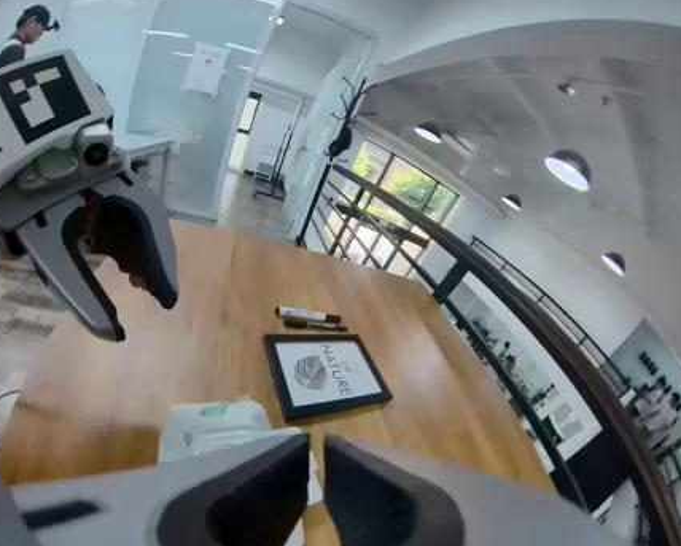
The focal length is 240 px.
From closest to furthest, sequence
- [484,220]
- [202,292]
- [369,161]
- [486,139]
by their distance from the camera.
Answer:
[202,292]
[486,139]
[369,161]
[484,220]

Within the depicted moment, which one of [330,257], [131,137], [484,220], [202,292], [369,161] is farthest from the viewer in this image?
[484,220]

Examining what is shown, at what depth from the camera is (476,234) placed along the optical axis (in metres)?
5.773

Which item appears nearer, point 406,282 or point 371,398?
point 371,398

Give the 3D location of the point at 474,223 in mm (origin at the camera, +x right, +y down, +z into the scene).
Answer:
(3297, -1291, 5608)

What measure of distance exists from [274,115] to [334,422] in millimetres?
4912

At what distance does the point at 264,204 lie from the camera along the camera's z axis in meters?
3.545

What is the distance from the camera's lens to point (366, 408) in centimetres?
34.5

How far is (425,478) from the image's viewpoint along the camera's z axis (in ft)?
0.189

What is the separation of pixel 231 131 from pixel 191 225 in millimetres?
2010

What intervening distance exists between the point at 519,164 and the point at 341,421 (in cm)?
561.3

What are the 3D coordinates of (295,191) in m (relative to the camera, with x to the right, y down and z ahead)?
(-0.588, -1.089, 3.148)

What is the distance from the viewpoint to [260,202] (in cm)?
352.4

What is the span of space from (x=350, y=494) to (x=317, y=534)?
0.216m

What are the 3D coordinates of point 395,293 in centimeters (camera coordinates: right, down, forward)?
(17.5, 6.3, 75.3)

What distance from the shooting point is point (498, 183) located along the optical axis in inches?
177.93

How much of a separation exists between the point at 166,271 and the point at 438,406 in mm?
494

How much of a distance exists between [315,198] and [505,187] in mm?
4512

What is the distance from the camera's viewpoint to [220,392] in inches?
10.57

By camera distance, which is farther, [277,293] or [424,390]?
[277,293]

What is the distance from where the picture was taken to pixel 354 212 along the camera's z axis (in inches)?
83.13

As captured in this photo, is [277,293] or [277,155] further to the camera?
[277,155]

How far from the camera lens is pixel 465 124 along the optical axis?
391.1cm
